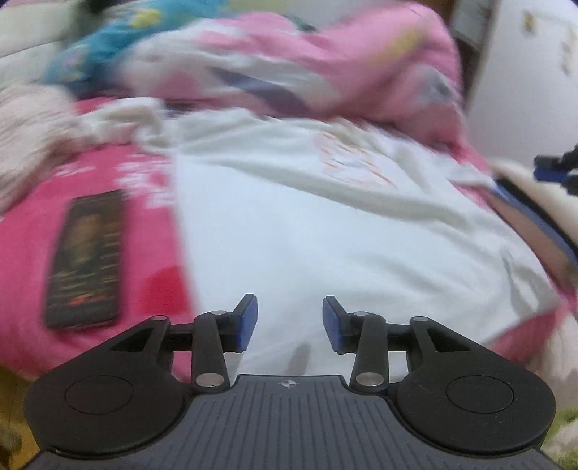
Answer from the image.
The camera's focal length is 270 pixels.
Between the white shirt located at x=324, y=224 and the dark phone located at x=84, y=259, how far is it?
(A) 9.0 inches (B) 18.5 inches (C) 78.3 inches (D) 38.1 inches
(A) 9.0 inches

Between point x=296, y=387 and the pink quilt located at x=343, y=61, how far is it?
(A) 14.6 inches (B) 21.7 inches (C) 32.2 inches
(B) 21.7 inches

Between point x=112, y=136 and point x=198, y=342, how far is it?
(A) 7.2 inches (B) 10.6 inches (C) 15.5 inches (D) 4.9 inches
(C) 15.5 inches

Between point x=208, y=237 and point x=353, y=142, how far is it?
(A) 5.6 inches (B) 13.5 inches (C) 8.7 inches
(B) 13.5 inches

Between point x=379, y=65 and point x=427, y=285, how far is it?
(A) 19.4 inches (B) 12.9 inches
(A) 19.4 inches

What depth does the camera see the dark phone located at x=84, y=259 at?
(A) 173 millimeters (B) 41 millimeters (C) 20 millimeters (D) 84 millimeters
(A) 173 millimeters

